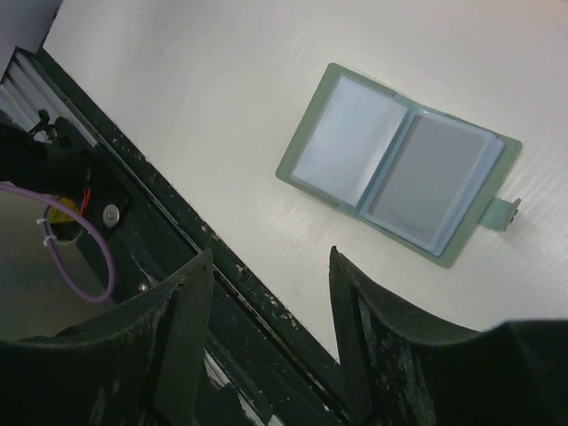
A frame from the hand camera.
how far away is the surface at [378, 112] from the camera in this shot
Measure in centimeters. Depth: 28.8 cm.
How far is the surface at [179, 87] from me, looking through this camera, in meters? It's about 0.411 m away.
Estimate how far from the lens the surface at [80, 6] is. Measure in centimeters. The depth is 51.2 cm.
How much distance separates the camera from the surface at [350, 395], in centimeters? Approximately 10.4 cm.
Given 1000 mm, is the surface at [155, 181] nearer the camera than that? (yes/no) Yes
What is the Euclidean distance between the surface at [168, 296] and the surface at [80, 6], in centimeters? Somewhere around 58.2 cm.
